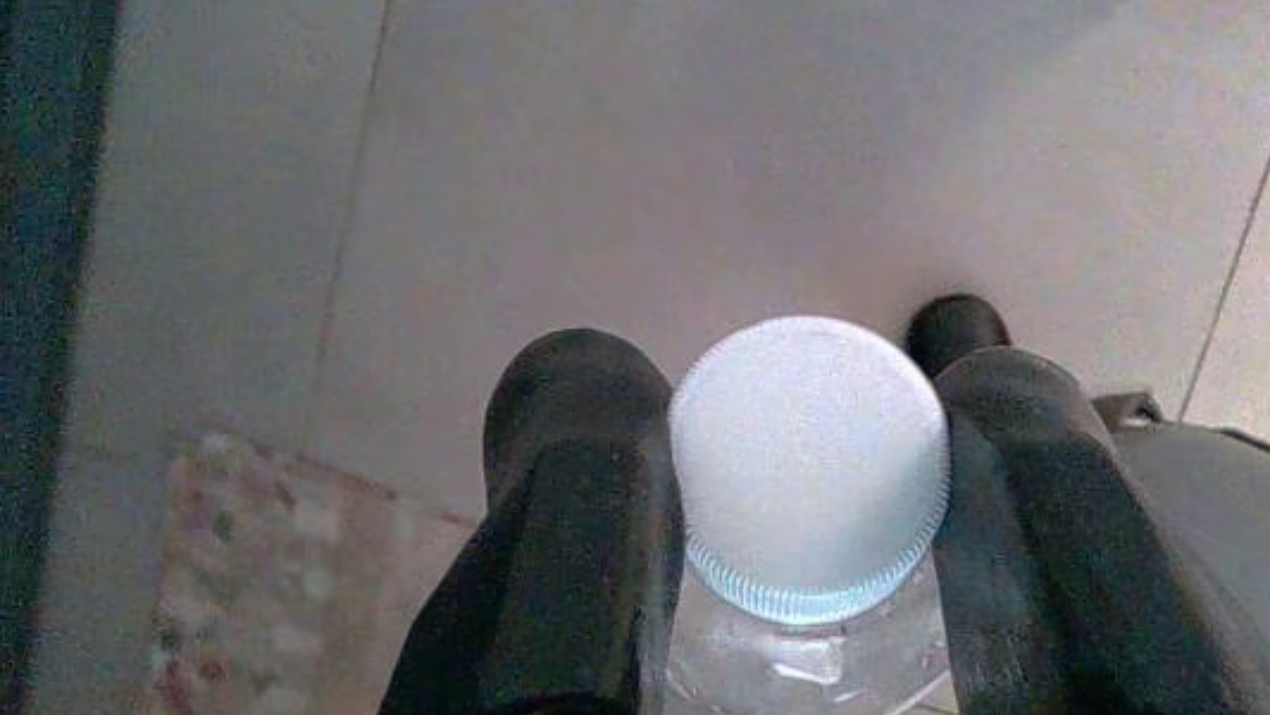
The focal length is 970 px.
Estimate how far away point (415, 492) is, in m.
0.688
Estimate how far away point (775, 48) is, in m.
0.607
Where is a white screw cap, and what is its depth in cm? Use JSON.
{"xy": [813, 463], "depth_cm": 9.0}
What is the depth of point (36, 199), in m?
0.652
